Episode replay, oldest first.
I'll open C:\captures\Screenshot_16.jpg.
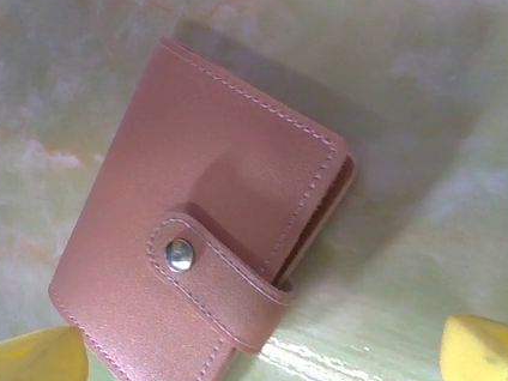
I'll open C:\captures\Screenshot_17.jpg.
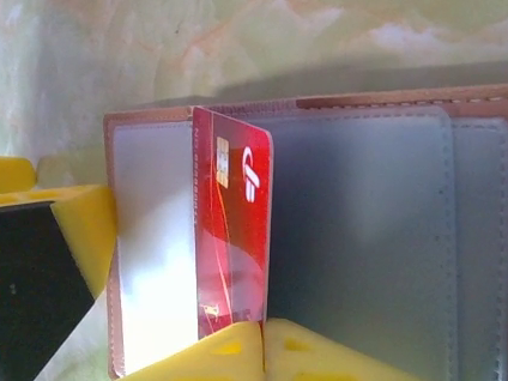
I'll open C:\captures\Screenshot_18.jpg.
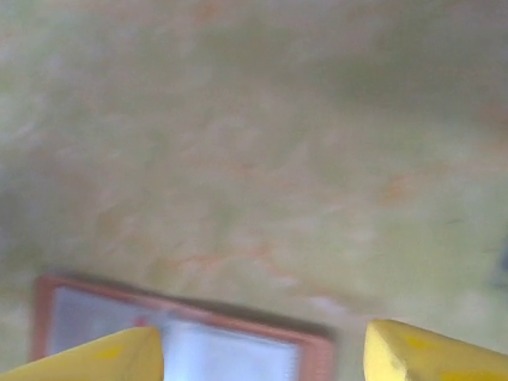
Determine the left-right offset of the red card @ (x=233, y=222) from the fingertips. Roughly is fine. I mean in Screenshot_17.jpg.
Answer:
left by 7 millimetres
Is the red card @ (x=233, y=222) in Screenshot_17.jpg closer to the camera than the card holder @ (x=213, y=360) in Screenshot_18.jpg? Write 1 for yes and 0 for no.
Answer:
1
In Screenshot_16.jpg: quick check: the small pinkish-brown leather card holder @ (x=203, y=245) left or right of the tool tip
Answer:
left
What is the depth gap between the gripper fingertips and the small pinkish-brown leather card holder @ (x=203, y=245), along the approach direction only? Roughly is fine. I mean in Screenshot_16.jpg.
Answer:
43 millimetres
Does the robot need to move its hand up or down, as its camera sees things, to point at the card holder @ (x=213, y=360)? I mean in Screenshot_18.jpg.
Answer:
down
